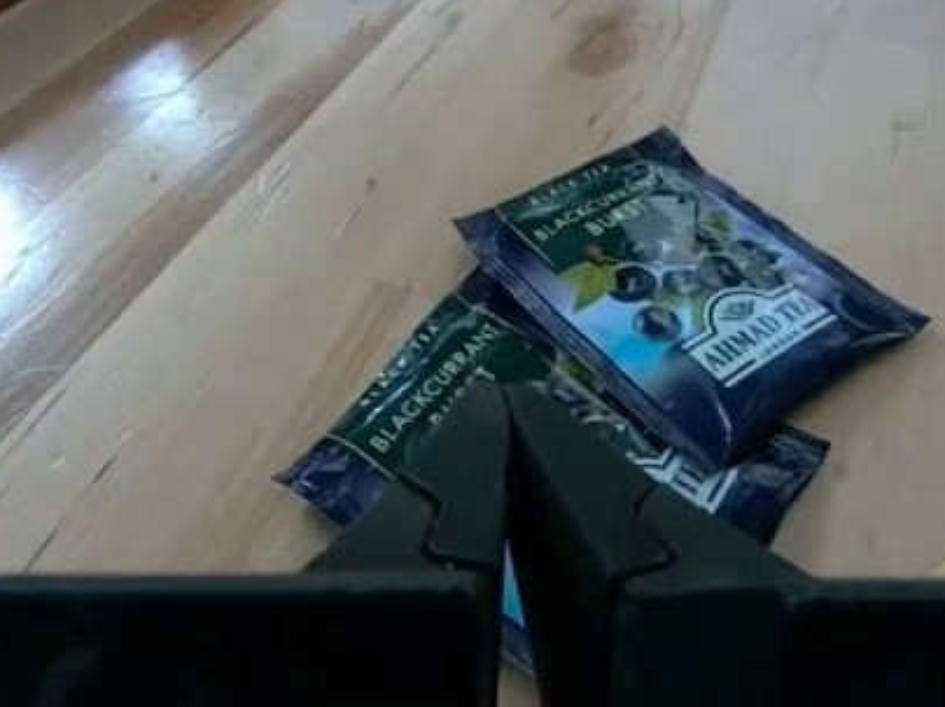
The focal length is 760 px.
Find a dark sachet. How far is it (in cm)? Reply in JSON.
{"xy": [715, 318], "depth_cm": 15.0}
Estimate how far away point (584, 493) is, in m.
0.071
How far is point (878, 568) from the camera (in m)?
0.122
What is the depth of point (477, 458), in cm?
7.9
